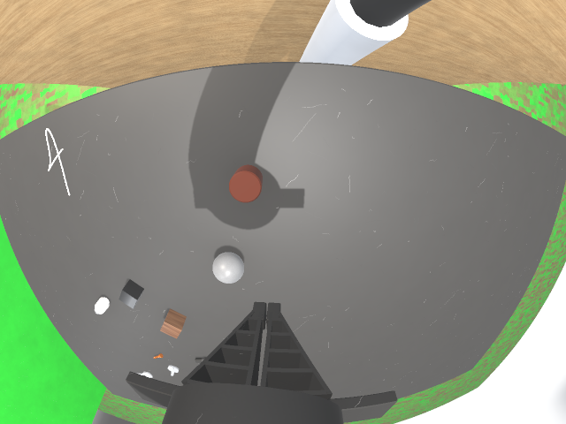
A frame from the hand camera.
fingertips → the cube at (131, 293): 11 inches
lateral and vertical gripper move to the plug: Left: 12 inches, down: 6 inches
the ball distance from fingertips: 5 inches
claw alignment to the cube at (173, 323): Left: 7 inches, down: 7 inches
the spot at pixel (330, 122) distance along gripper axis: 6 inches
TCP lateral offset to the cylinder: Left: 1 inch
